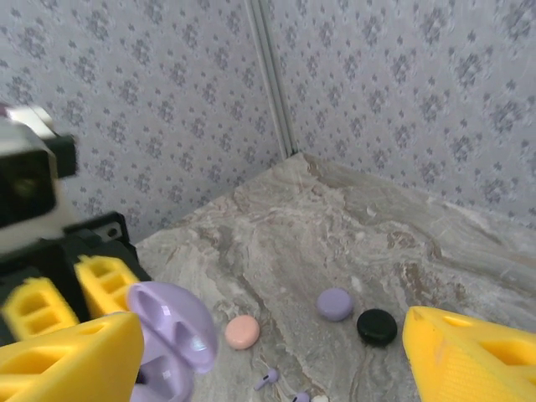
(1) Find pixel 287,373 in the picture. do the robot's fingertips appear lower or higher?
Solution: higher
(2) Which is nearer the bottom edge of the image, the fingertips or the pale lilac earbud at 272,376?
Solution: the pale lilac earbud at 272,376
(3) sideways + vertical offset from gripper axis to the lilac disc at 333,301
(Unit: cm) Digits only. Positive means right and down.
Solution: 9.0, 25.0
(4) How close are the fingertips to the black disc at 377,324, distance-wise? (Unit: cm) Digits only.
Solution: 36.5
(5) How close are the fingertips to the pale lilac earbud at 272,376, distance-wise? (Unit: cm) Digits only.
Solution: 35.1
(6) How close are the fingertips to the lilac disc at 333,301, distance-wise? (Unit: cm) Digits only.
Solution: 38.8
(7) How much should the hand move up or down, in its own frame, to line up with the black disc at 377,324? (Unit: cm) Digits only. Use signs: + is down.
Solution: 24.4
